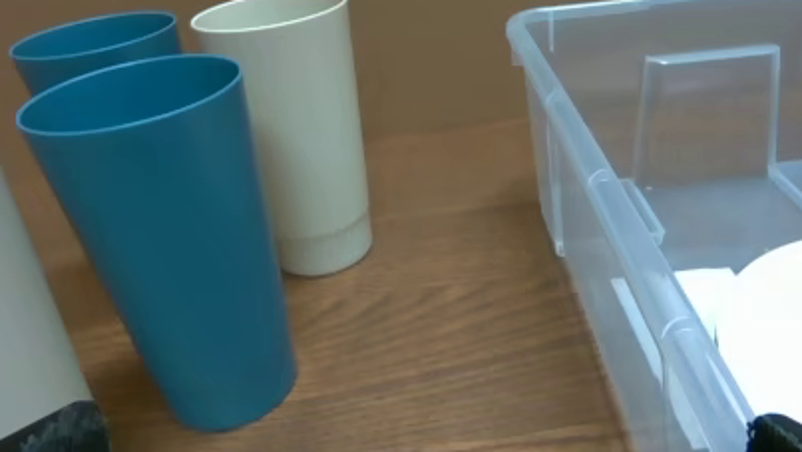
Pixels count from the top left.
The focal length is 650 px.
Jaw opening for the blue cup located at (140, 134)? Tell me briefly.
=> 7.4 cm, roughly.
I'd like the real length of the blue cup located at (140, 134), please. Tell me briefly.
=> About 17.9 cm, I think.
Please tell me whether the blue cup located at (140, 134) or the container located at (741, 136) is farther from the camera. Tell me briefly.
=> Probably the container.
